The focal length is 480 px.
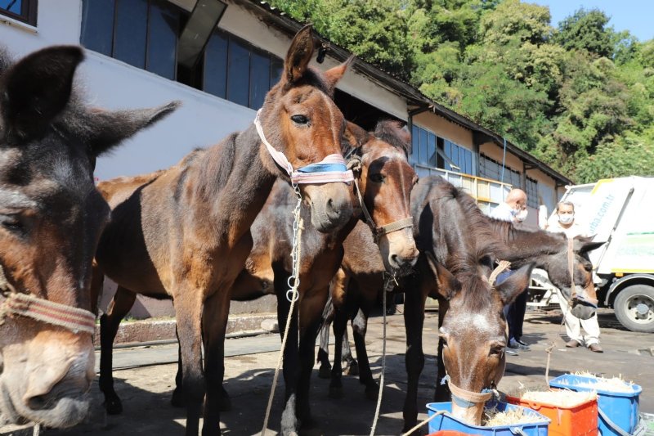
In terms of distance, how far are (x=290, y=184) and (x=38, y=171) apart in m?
1.47

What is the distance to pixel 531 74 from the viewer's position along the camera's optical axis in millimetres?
42094

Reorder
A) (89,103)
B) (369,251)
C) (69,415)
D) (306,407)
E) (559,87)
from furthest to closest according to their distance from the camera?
(559,87) → (369,251) → (306,407) → (89,103) → (69,415)

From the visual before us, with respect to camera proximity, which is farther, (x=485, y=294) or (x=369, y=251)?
(x=369, y=251)

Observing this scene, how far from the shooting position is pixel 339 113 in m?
3.07

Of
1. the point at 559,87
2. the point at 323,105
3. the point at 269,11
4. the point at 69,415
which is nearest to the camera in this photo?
the point at 69,415

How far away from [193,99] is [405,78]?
25.0 meters

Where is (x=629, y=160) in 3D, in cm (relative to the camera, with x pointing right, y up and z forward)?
(1916, 363, 3012)

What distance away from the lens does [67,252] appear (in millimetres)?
1748

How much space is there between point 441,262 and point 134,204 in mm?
2753

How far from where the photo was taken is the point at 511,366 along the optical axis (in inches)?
268

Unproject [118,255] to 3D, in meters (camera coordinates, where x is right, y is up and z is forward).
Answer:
(-1.73, -0.31, 3.92)

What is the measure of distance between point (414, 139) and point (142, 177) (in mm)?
14411

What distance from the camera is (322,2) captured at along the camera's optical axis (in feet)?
95.8

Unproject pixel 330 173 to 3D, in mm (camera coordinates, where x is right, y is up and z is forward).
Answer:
(21, 257, 2713)

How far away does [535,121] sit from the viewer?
120ft

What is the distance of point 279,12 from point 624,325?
1120 centimetres

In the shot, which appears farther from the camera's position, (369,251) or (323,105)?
(369,251)

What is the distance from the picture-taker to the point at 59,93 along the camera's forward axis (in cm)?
187

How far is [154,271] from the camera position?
3.62 metres

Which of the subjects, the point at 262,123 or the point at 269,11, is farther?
the point at 269,11

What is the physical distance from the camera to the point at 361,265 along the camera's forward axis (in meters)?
5.18

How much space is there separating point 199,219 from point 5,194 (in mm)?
1559
